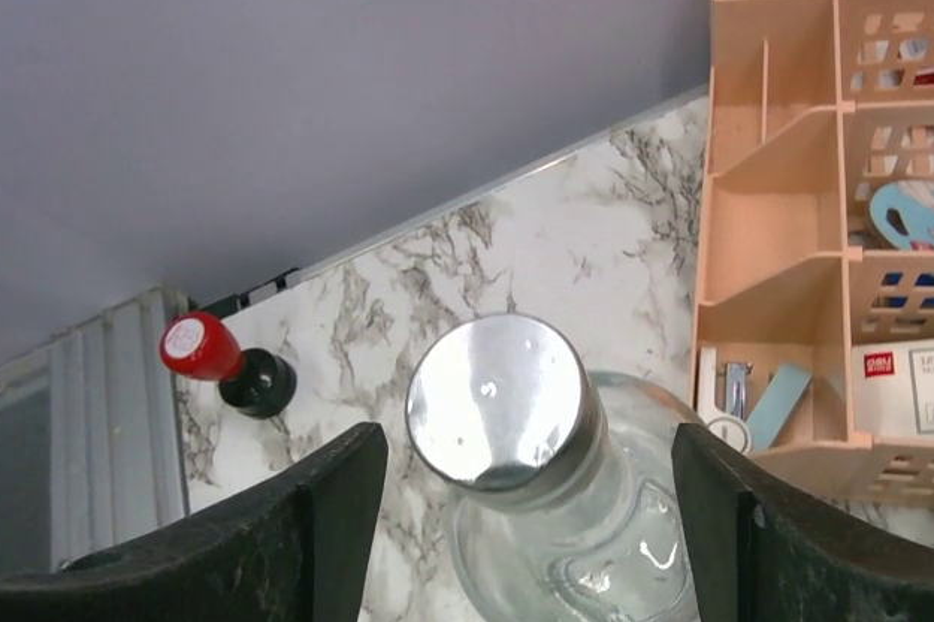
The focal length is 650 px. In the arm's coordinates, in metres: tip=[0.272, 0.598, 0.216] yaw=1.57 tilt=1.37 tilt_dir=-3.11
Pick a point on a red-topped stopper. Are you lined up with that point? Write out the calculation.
Red-topped stopper: pixel (200, 355)
Where the gripper would land if lowered straight down: (532, 438)
Gap right in the picture ≈ -0.208 m
Gap up in the picture ≈ 0.109 m
Picture right, in the arm's axes = (cos(yaw), sin(yaw)) = (cos(1.57), sin(1.57)) = (0.001, 1.000)
Picture up, in the arm's axes = (-sin(yaw), cos(yaw)) = (-1.000, 0.001)
Move = gap right × picture right + gap up × picture up = -0.208 × (0.001, 1.000) + 0.109 × (-1.000, 0.001) = (-0.109, -0.208) m
Goal = tip + move = (0.272, 0.598) + (-0.109, -0.208) = (0.163, 0.390) m
Distance to move = √((-0.109)² + (-0.208)²) = 0.235 m
Lined up (within 0.02 m)? 0.235 ≥ 0.02, so no
